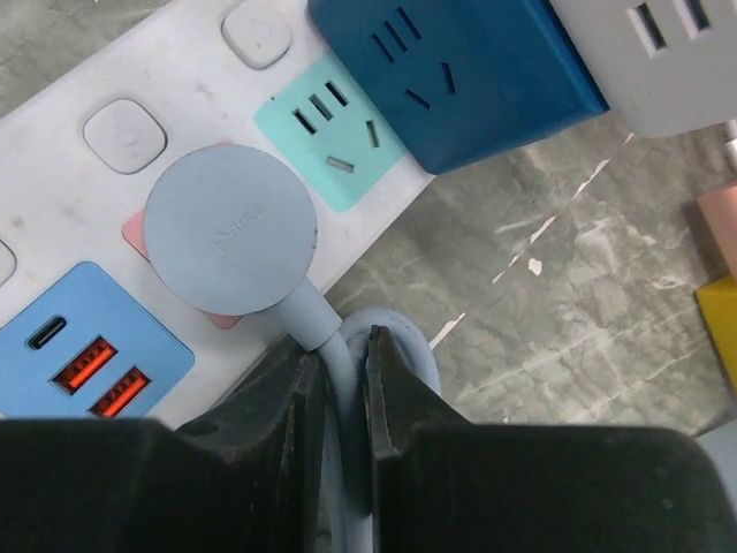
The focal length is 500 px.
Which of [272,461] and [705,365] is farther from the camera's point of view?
[705,365]

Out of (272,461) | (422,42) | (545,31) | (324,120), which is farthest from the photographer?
(324,120)

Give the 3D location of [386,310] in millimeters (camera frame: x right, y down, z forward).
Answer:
(5, 10, 154)

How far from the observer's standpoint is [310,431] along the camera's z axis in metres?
0.095

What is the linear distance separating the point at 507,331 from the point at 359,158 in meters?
0.094

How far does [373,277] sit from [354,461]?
0.219ft

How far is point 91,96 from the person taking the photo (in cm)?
11.1

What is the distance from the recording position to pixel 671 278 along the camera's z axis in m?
0.227

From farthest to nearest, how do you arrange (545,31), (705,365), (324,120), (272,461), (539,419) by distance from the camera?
(705,365)
(539,419)
(324,120)
(545,31)
(272,461)

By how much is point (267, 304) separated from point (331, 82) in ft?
0.219

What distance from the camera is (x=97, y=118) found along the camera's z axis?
0.111 meters

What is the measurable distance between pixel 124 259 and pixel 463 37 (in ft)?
0.290

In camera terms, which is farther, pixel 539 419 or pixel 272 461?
pixel 539 419

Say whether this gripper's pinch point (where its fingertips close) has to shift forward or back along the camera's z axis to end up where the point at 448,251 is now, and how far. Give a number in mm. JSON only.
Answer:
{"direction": "forward", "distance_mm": 33}

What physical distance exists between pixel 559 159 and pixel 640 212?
0.164 feet

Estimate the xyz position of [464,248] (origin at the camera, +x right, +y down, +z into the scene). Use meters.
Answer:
(0.035, -0.010, 0.185)

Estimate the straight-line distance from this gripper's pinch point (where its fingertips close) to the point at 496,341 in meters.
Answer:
0.067

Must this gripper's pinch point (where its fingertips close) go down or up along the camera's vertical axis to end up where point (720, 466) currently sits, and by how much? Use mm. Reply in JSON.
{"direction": "down", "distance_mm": 62}

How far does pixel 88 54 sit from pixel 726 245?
250 mm

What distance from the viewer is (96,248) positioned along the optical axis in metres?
0.110

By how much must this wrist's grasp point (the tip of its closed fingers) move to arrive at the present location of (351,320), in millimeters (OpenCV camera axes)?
(1, -5, -5)

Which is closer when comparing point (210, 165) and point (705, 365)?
point (210, 165)

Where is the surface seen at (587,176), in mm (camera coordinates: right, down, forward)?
(92, -42, 209)

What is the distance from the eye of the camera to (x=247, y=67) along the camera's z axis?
0.124 m

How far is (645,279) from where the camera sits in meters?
0.220

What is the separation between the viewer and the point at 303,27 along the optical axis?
0.130m

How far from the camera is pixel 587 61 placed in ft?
0.303
